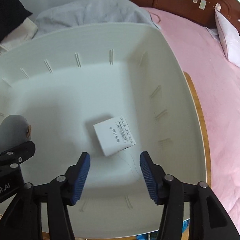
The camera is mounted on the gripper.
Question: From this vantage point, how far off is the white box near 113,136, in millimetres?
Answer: 144

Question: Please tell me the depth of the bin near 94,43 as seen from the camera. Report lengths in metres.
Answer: 0.161

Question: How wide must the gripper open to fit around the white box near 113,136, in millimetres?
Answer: 40

